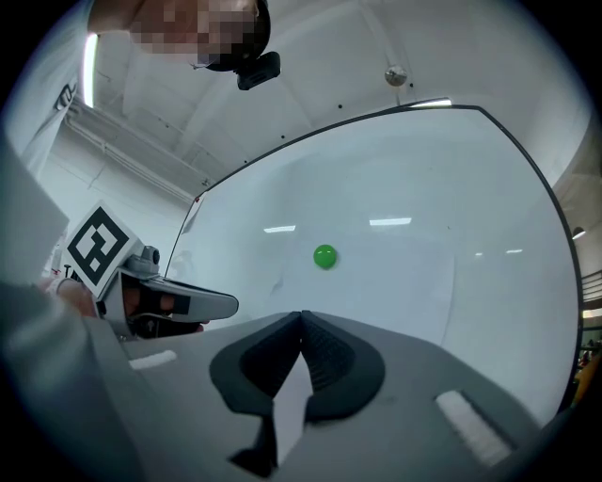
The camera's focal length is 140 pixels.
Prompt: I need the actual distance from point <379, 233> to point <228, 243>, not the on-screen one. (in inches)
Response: 12.0

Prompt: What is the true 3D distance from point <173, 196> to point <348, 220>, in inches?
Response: 145.6

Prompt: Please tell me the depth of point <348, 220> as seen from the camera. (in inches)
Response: 7.4

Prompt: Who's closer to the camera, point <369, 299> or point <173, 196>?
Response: point <369, 299>

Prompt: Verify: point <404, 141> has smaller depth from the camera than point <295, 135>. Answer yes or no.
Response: Yes

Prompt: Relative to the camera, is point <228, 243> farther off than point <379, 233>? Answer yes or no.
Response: Yes

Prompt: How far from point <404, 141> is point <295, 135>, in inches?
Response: 98.0

